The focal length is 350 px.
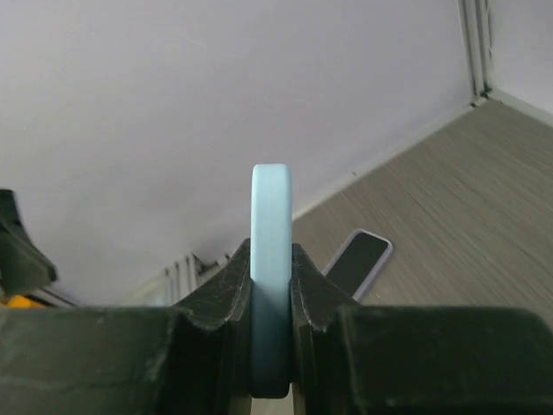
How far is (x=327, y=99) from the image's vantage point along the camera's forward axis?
0.651 m

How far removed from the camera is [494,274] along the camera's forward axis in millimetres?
454

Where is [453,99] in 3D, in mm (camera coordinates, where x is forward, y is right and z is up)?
(719, 373, 229)

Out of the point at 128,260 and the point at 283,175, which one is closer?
the point at 283,175

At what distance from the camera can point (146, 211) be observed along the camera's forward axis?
2.309ft

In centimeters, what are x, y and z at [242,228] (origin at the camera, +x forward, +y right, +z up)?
(79.6, -7.8, -4.8)

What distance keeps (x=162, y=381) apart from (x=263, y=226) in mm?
67

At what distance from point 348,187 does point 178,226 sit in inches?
14.57

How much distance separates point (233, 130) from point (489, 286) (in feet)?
1.568

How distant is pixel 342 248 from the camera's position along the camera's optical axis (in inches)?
23.41

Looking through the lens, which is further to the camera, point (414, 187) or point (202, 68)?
point (414, 187)

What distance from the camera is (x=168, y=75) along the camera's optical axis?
0.556 metres

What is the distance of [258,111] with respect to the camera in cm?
63.2

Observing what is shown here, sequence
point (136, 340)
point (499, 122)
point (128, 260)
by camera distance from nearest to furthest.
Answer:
point (136, 340) → point (499, 122) → point (128, 260)

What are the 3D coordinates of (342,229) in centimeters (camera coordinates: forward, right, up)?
(63.2, 12.2, -4.0)

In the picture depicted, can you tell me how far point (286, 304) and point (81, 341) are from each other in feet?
0.219

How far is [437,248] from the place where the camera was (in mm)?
518

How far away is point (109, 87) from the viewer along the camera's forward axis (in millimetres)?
544

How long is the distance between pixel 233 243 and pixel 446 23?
0.620 meters

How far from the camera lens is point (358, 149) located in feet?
2.428

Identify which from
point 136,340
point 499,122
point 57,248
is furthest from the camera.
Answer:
point 57,248

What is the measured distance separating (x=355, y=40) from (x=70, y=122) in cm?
50.0

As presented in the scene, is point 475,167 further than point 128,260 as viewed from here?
No
